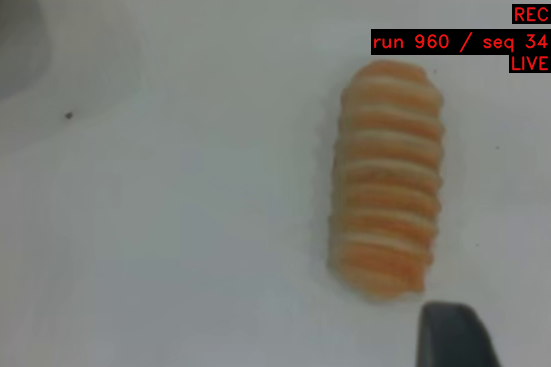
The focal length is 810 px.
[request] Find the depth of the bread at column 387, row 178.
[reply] Roughly 46.7 centimeters
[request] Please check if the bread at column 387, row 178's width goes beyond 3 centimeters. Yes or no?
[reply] Yes
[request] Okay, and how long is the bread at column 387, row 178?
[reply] Roughly 15.0 centimeters
